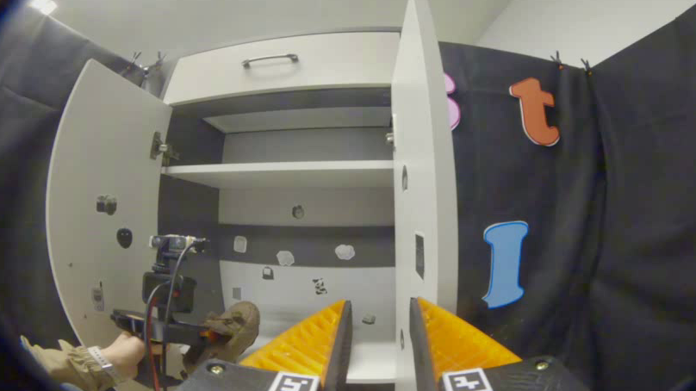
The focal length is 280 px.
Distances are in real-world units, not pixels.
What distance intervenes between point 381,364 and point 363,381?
3.23 inches

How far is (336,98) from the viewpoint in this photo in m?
0.489

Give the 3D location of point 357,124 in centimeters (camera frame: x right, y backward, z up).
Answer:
(2.3, -67.2, 20.2)

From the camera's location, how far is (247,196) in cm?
74.8

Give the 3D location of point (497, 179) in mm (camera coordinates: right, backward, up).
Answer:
(405, -673, 47)

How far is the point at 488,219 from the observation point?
0.662 meters

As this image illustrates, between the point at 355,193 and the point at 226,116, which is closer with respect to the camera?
the point at 226,116

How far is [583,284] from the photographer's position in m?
0.609

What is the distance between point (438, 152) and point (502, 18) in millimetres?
2268

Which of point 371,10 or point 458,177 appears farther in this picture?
point 371,10

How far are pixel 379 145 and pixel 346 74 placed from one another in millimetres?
300

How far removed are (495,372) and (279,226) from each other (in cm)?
70.9

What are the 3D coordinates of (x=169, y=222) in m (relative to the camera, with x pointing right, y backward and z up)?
(-0.393, -0.513, -0.069)

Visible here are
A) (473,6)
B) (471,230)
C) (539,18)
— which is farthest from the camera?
(473,6)

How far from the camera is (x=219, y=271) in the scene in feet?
2.351

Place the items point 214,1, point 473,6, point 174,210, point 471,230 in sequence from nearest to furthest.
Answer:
point 174,210, point 471,230, point 214,1, point 473,6

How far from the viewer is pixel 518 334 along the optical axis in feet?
2.027

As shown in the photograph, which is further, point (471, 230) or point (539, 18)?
point (539, 18)

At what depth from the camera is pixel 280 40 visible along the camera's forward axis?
46.6 centimetres

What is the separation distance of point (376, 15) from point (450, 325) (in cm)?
213.1

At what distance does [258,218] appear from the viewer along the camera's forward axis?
0.737 metres

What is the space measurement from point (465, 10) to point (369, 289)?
220.8cm

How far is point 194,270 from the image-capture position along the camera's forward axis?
59.3cm
